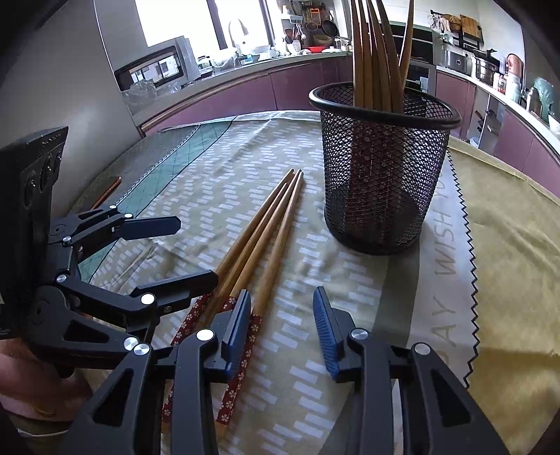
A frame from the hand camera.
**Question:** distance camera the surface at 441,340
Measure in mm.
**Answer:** 89 mm

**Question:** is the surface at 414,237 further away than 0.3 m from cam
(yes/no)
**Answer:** no

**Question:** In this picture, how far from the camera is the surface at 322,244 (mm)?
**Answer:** 152 mm

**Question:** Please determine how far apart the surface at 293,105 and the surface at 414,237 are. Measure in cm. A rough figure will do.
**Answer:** 129 cm

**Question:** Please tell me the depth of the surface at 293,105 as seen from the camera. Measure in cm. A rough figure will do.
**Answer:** 112 cm

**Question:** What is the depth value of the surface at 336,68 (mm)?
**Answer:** 1415 mm

